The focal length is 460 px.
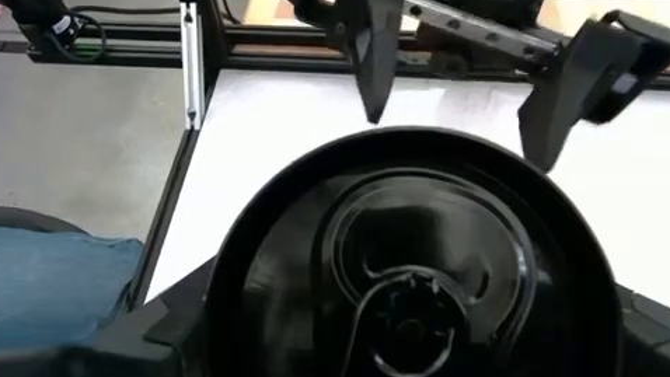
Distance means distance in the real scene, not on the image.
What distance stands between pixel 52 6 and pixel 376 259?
2.361 feet

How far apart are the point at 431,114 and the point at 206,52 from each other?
1.006ft

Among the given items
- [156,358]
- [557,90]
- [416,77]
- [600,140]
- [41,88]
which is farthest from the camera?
[41,88]

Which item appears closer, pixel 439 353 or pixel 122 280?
pixel 439 353

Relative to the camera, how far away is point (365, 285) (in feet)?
0.230

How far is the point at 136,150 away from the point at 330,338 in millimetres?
1730

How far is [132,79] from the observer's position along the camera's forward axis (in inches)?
72.65

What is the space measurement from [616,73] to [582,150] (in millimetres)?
380

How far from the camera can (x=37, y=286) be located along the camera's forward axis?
59.0 cm

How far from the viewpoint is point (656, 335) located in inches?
2.60

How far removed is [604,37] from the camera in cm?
19.8

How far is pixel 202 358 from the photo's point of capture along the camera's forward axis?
75 millimetres

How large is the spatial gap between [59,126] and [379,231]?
1970mm

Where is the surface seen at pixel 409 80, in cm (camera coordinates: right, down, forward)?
(10.1, -14.5, 61.8)

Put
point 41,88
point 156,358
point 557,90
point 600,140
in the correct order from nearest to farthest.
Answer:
point 156,358, point 557,90, point 600,140, point 41,88

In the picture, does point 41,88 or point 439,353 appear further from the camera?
point 41,88

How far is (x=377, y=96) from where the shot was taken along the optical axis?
191 mm

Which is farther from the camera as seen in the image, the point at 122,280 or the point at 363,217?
the point at 122,280

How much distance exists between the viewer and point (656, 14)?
654 mm

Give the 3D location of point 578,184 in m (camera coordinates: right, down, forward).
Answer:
(0.276, -0.005, 0.516)

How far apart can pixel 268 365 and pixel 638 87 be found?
0.220m

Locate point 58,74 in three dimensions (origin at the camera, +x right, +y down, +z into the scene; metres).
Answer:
(-1.144, -0.469, 1.886)

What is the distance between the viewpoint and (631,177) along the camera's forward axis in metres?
0.519
